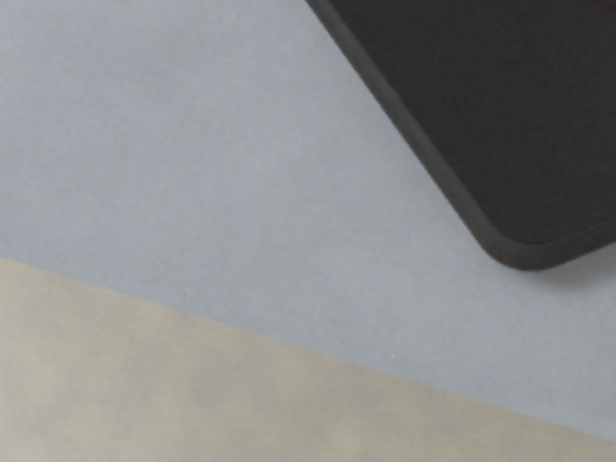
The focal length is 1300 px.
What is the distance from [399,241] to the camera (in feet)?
0.897

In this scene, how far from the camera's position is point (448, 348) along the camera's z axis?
0.258 m

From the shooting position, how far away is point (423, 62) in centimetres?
29.4

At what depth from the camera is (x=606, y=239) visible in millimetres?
269

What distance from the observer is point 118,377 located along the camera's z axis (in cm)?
29.3

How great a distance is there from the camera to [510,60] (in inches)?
11.60

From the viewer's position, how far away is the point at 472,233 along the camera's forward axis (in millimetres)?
272

